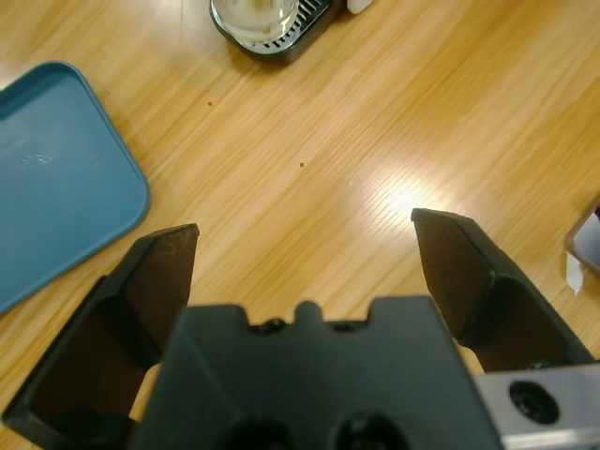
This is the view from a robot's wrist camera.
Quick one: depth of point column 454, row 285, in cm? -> Approximately 9.0 cm.
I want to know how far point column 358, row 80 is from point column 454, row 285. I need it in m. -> My estimate is 0.225 m.
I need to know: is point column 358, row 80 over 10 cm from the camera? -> yes
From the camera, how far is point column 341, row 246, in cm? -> 24.5 cm.
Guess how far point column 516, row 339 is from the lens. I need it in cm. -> About 7.1 cm from the camera.
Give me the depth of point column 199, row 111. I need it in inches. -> I'd say 9.7 in.
